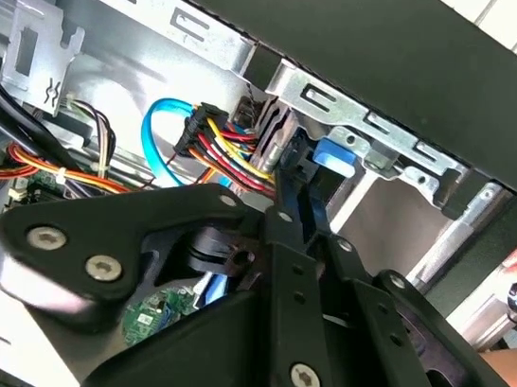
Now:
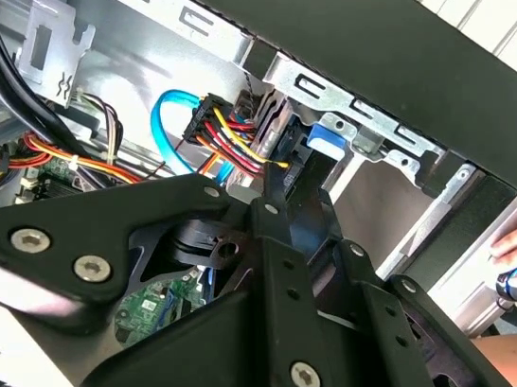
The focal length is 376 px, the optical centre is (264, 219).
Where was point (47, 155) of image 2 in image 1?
[34, 167]
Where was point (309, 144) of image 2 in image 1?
[315, 159]
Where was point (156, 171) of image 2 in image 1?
[152, 181]
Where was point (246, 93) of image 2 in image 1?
[247, 99]
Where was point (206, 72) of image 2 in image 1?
[206, 76]
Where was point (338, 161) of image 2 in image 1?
[348, 178]
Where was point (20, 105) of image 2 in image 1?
[1, 116]
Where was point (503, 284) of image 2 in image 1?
[515, 297]
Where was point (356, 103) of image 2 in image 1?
[370, 117]
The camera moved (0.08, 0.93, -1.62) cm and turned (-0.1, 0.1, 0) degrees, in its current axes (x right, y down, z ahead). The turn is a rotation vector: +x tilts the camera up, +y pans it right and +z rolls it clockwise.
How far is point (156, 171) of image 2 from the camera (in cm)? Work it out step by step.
In image 1: (152, 181)
Lens distortion: small
With the camera's turn undone = (152, 181) rotated by (0.1, -0.1, 0) degrees = (151, 180)
Shift in y = 180 - 171 = 9 px, too small to triangulate
Estimated depth ~ 33.3 cm
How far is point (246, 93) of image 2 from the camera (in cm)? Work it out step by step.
In image 1: (247, 99)
Lens distortion: small
With the camera's turn undone = (247, 99) rotated by (0.1, -0.1, 0) degrees = (246, 98)
Shift in y = 98 - 93 = 5 px, too small to triangulate
Estimated depth ~ 28.1 cm
